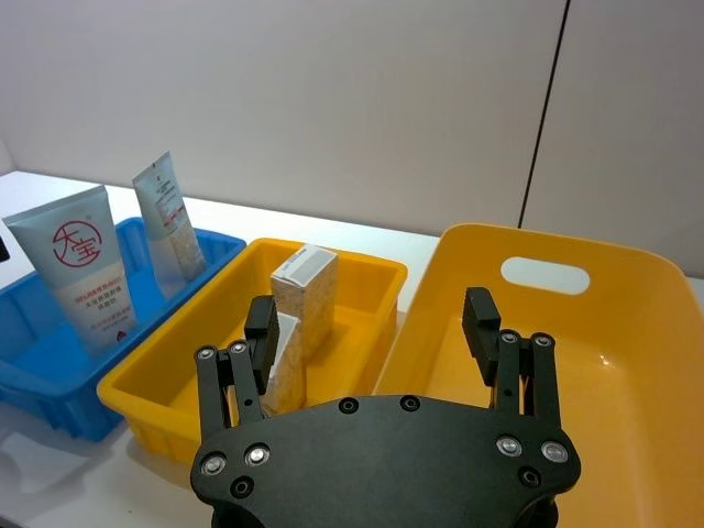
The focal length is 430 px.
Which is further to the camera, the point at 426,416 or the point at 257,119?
the point at 257,119

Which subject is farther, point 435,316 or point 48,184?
point 48,184

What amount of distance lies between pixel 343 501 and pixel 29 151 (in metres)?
0.98

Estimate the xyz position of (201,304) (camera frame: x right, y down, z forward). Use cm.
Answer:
(-14.4, 3.9, 40.7)

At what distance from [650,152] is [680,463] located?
340mm

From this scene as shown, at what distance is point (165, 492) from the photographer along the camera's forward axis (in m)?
0.32

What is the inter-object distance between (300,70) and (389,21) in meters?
0.14

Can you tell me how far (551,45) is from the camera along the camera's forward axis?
0.46m

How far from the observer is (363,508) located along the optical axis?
95 millimetres

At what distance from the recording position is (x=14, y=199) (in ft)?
2.44

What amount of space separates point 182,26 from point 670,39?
0.58 metres

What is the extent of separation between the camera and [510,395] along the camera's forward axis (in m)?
0.14

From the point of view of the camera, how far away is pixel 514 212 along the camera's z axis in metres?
0.58

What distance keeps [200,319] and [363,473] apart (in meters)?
0.34

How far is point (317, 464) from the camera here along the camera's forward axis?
10.5 centimetres

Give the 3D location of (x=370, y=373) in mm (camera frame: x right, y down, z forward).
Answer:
(14, 96, 377)

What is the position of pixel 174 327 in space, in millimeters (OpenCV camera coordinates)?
(-156, 56, 374)

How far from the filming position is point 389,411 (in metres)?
0.12

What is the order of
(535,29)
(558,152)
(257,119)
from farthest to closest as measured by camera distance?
(257,119) → (558,152) → (535,29)

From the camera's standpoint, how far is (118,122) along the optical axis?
0.71m

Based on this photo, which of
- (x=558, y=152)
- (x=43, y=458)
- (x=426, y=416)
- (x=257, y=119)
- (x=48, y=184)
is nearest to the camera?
(x=426, y=416)

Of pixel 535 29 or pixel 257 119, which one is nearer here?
pixel 535 29

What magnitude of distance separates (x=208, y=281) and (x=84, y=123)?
500mm
